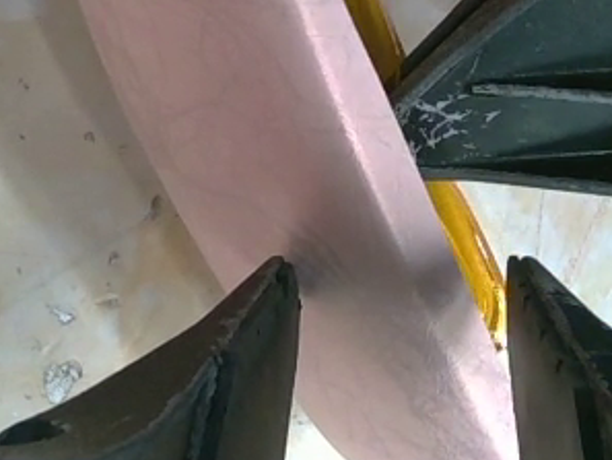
Judging by eye, the surface at (310, 230) is 14.7 cm from the camera.
From the lens, the surface at (584, 64) is about 17.2 cm away.
Between the surface at (388, 390) and the surface at (79, 347), the one more in the foreground is the surface at (388, 390).
The camera is separated from the surface at (359, 267) by 14.5 cm.
